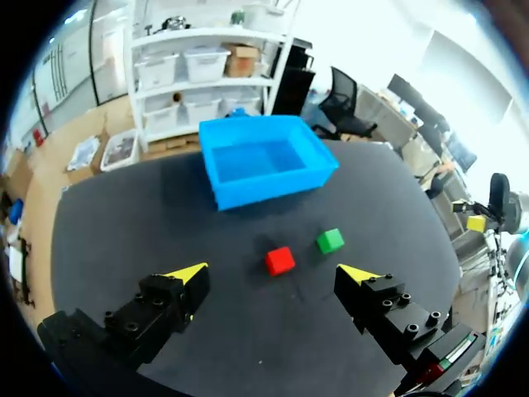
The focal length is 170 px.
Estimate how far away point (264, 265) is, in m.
0.246
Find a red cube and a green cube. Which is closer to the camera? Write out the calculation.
Red cube: at (280, 261), depth ≈ 22.6 cm
Green cube: at (330, 241), depth ≈ 26.1 cm
Depths: 22.6 < 26.1
Answer: red cube
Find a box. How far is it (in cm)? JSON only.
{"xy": [262, 158], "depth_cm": 36.6}
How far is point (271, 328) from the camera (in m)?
0.194
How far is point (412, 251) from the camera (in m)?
0.330
